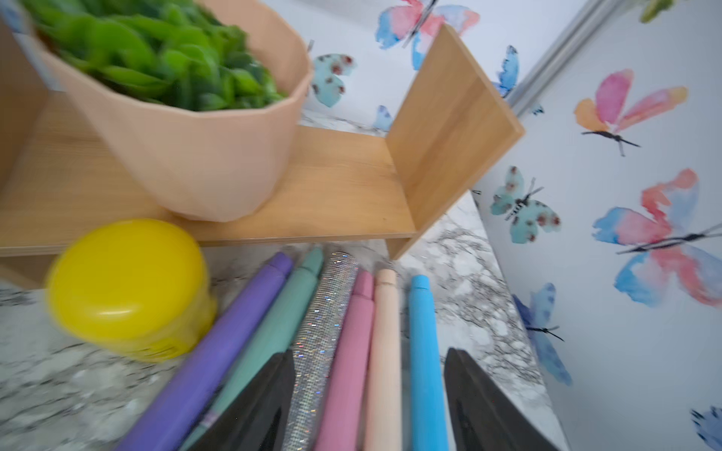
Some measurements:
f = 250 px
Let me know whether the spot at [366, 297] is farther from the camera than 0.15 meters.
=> yes
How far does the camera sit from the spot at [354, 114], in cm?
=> approx. 49.7 centimeters
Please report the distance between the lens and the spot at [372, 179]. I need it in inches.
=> approx. 12.6 inches
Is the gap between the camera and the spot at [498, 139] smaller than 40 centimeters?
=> yes
